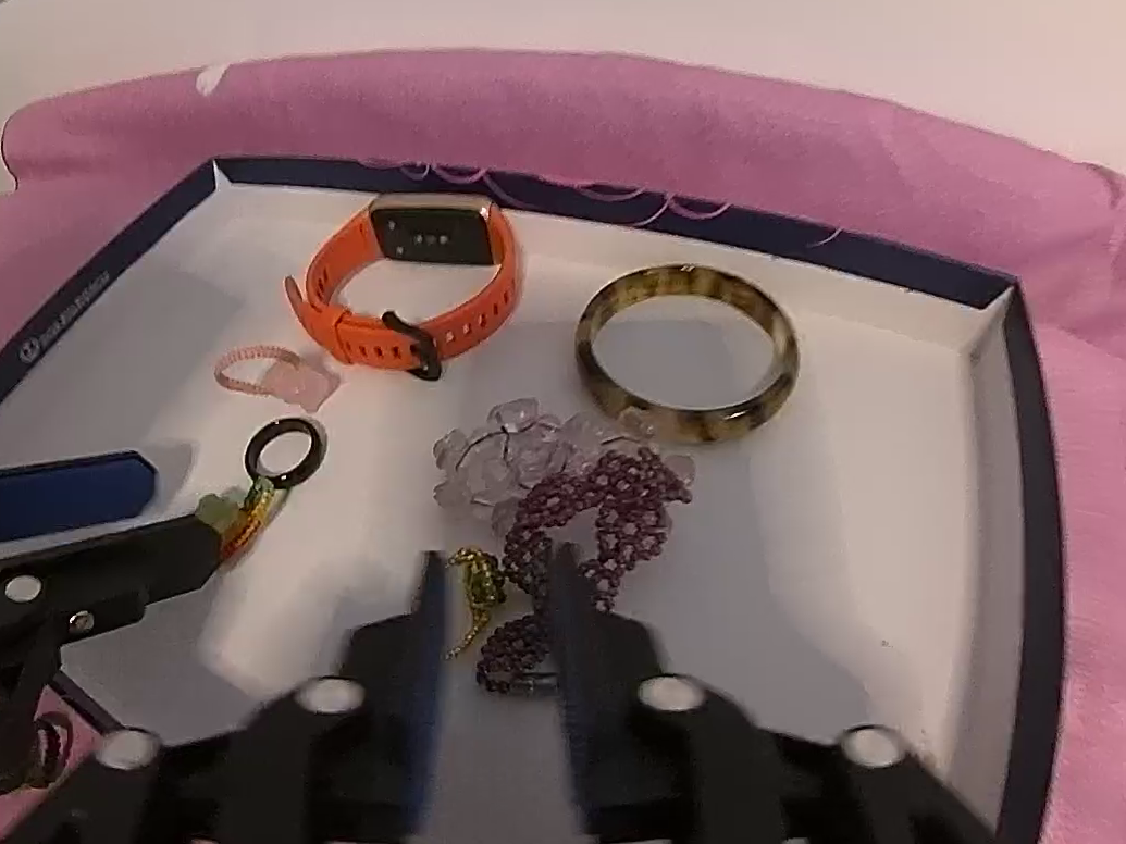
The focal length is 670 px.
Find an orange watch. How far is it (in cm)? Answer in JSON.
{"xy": [469, 231], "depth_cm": 20.5}
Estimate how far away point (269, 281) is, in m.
0.230
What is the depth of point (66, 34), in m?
0.348
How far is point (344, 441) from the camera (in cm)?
17.7
